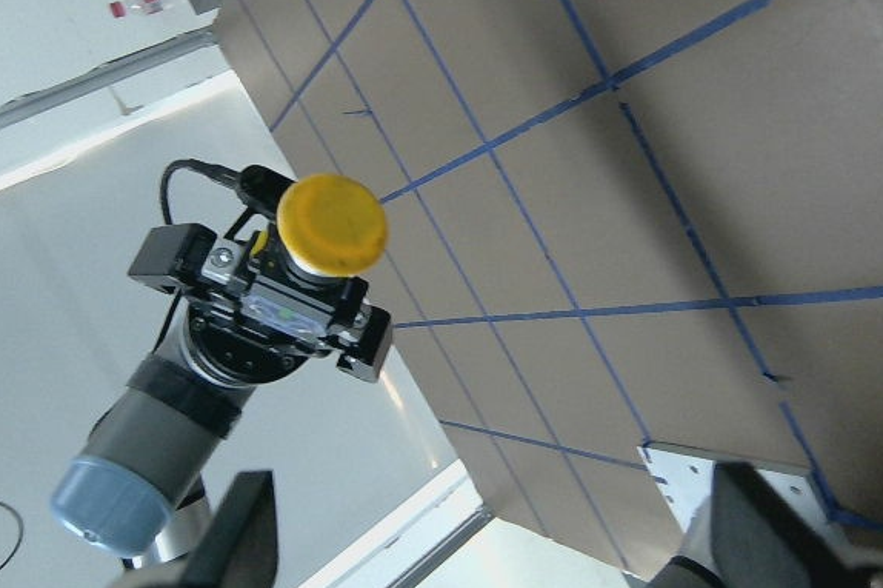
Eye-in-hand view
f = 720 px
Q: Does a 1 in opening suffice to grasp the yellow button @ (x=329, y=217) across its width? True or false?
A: False
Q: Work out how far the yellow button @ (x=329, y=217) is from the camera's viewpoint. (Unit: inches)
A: 10.7 in
